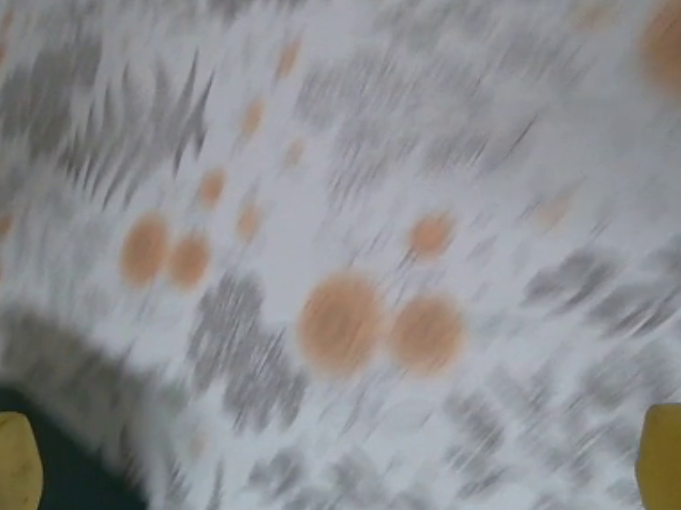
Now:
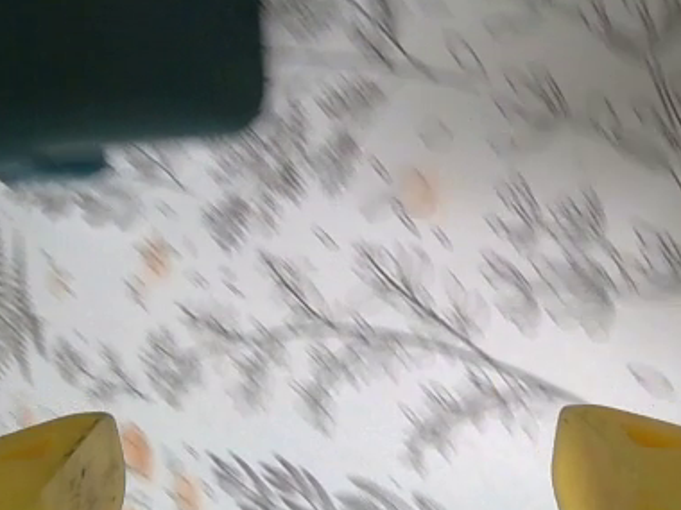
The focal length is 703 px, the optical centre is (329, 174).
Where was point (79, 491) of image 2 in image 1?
on the gripper
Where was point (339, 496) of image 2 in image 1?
out of view
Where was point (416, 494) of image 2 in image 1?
out of view
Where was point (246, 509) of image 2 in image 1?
out of view
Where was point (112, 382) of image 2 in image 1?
out of view
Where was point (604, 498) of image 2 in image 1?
on the gripper
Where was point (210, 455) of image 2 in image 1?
out of view
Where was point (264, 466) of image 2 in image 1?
out of view
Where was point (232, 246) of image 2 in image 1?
out of view
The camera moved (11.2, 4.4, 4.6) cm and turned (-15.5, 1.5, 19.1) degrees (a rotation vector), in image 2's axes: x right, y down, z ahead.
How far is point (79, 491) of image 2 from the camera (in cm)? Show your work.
Same point in image 1: it moves with the camera, so can't triangulate
Depth by eye ≈ 7.9 cm
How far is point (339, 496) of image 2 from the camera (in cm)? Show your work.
Same point in image 1: out of view, so can't triangulate
Depth by eye ≈ 17.4 cm
